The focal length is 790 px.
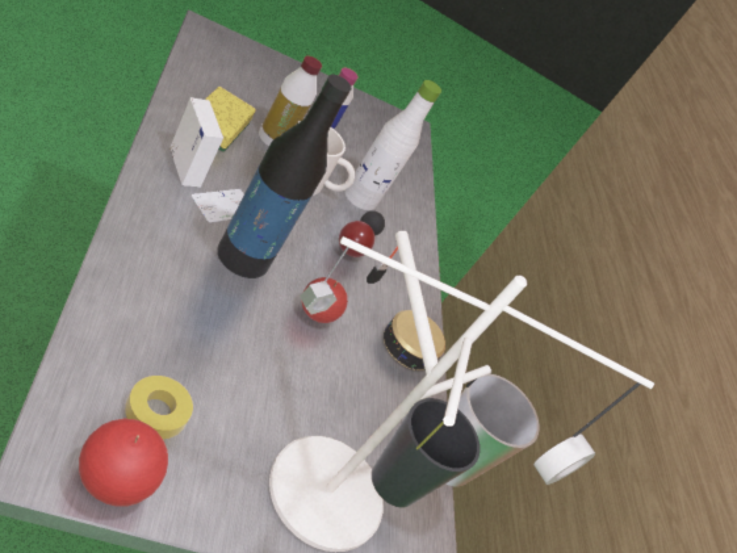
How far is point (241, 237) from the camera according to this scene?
3.343 feet

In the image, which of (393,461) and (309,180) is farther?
(309,180)

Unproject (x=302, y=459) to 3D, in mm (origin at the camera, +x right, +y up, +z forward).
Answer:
(-74, -207, 893)

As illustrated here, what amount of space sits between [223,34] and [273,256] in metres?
0.58

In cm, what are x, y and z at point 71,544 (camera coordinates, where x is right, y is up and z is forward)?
(-58.0, -52.3, 153.1)

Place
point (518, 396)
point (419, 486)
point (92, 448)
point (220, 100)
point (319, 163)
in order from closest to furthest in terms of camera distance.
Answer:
point (419, 486)
point (92, 448)
point (518, 396)
point (319, 163)
point (220, 100)

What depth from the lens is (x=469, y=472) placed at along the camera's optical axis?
2.773ft

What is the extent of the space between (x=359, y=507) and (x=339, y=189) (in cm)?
53.8

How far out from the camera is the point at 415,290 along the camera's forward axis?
79.1 centimetres

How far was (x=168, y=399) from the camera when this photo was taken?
2.845ft

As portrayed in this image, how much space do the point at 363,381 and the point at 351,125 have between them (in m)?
0.58

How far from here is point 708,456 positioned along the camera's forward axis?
102.2 centimetres

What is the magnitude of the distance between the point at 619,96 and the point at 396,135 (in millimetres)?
579

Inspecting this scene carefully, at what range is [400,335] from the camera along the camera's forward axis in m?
1.08

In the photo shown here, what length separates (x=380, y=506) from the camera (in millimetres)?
901

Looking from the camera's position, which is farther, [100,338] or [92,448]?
[100,338]

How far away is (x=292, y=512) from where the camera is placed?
0.84m
